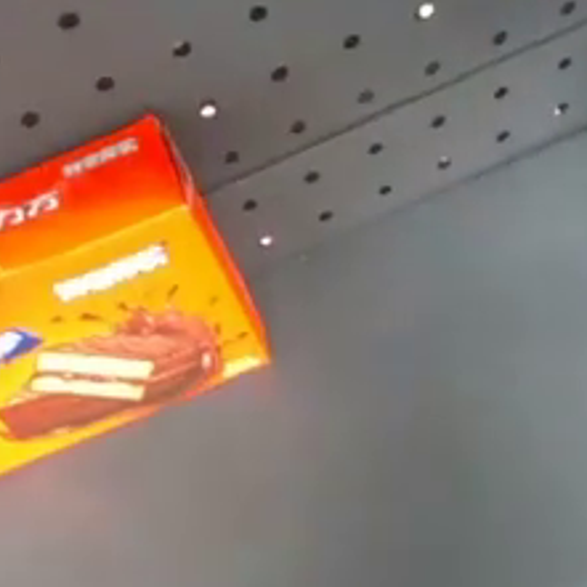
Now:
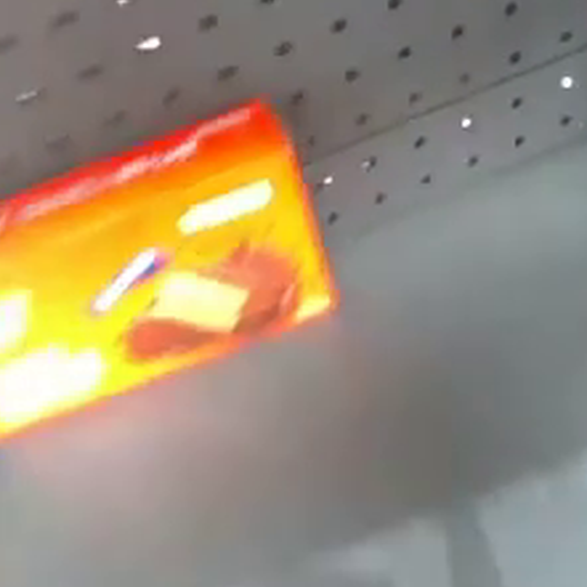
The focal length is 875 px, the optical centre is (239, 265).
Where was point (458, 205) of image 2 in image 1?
[425, 218]
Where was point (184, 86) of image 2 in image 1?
[47, 107]
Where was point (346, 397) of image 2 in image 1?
[282, 487]
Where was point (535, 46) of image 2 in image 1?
[526, 22]
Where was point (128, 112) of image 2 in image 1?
out of view
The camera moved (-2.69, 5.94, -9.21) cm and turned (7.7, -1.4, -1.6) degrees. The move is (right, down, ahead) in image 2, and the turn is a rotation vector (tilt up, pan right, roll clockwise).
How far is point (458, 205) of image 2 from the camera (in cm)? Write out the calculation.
Match in image 1: (425, 218)
Lens distortion: small
Without the rotation = (425, 218) rotated by (-7.7, 1.4, 1.6) degrees = (448, 341)
Disparity in y = 341 - 205 = 136 px
Pixels from centre = 341 - 265 = 76 px
Depth = (focal length * move down - pixels from centre * move ahead) / disparity = (875 * 5.94 - 76 * (-9.21)) / 136 = (5197.5 - (-699.96)) / 136 = 5897.46 / 136 = 43.4 cm
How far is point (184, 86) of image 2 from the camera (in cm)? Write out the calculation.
Match in image 1: (47, 107)
Lens distortion: small
Without the rotation = (47, 107) rotated by (-7.7, 1.4, 1.6) degrees = (75, 222)
Disparity in y = 222 - 86 = 136 px
Pixels from centre = 222 - 265 = -43 px
Depth = (focal length * move down - pixels from centre * move ahead) / disparity = (875 * 5.94 - (-43) * (-9.21)) / 136 = (5197.5 - 396.03) / 136 = 4801.47 / 136 = 35.3 cm
